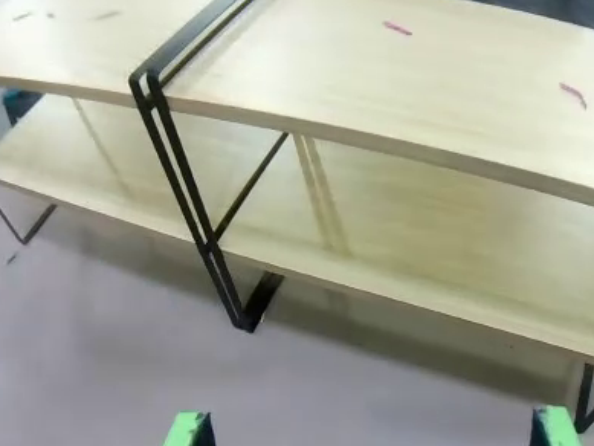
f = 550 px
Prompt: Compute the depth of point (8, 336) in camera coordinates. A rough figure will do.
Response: As far as I can tell, point (8, 336) is 69 centimeters from the camera.

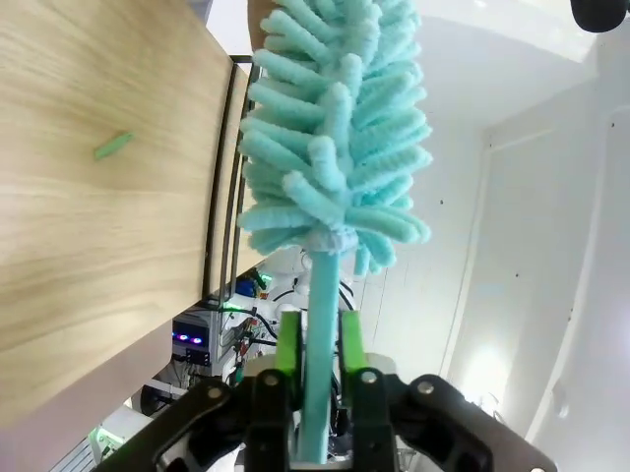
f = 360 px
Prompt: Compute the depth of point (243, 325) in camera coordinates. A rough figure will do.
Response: As far as I can tell, point (243, 325) is 221 centimeters from the camera.

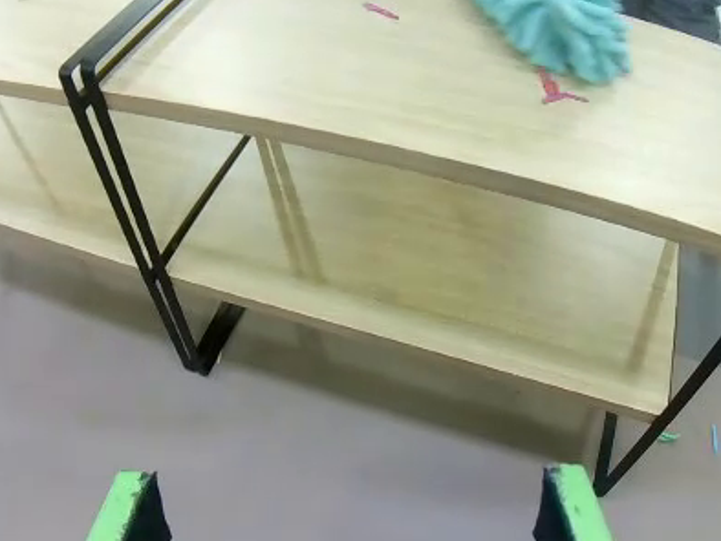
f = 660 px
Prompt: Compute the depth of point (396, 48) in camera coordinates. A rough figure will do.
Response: As far as I can tell, point (396, 48) is 38 centimeters from the camera.

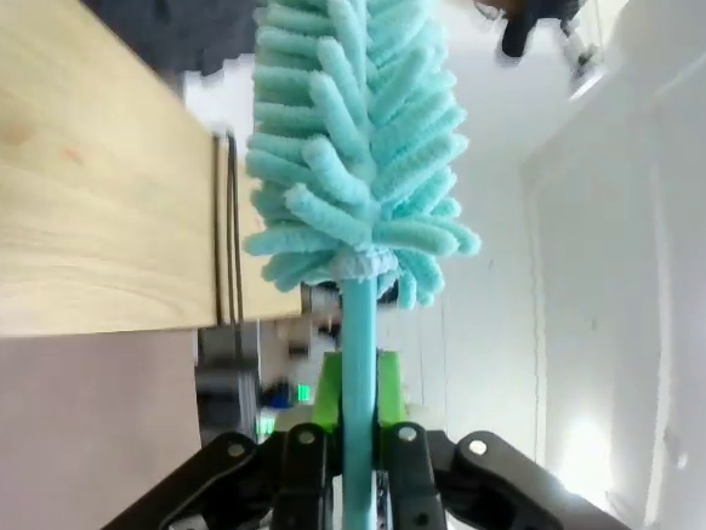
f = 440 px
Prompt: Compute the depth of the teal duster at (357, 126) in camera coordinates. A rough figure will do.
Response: As far as I can tell, the teal duster at (357, 126) is 11 centimeters from the camera.

